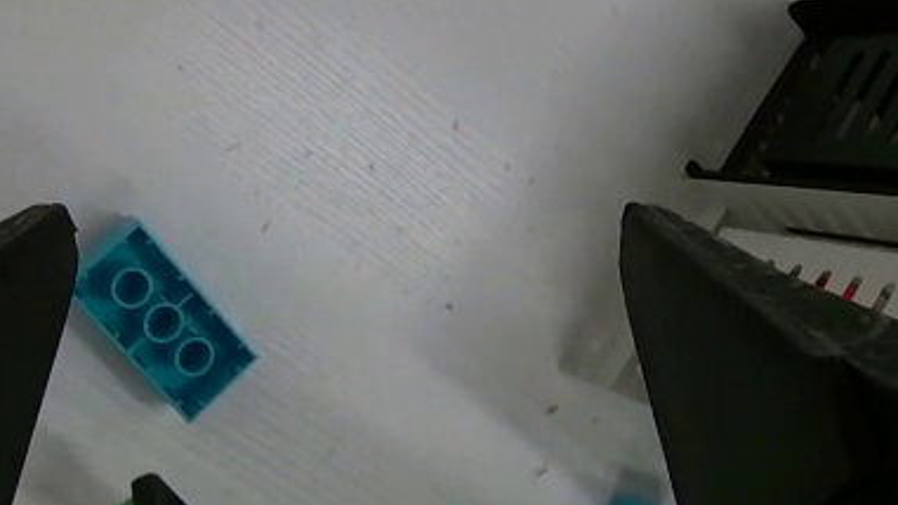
How far to the left or right of where the gripper is pointing is the teal-blue lego located at (159, 317)?
A: left: 0.066 m B: right: 0.066 m
A
what depth is the teal-blue lego located at (159, 317) at
A: 0.304 m B: 0.146 m C: 0.635 m
A
